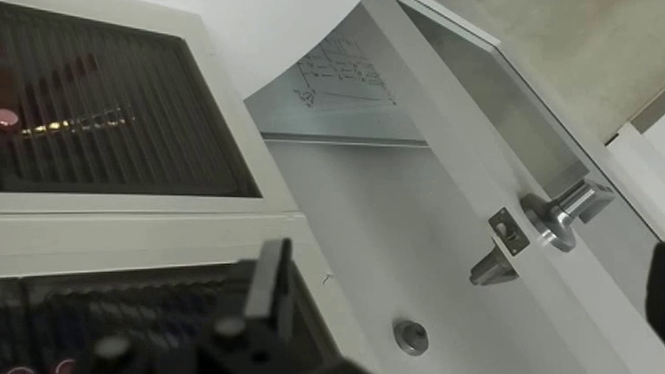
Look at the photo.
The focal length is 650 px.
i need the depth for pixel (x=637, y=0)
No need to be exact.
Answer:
244 cm
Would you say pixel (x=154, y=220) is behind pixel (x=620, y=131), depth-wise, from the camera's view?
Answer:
nope
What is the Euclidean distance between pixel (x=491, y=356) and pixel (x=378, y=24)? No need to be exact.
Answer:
54 cm
